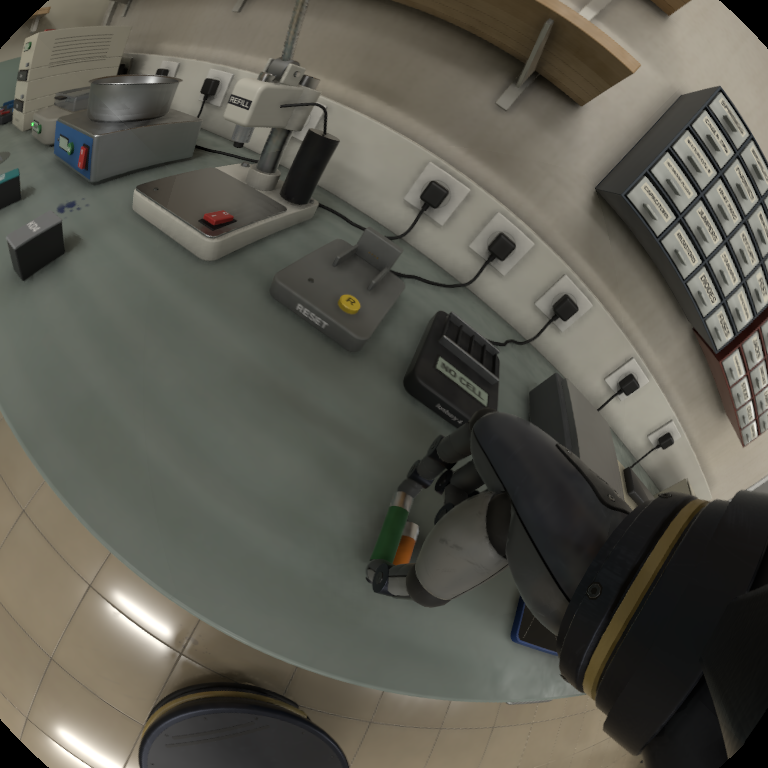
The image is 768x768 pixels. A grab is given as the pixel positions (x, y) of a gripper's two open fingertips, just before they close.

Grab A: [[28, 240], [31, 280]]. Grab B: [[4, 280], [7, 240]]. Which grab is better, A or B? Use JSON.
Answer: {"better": "A", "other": "slips"}

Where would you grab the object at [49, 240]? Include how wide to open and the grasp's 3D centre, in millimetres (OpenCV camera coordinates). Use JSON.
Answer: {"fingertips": [[6, 279], [67, 232]], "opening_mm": 84, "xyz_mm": [-321, -120, 131]}

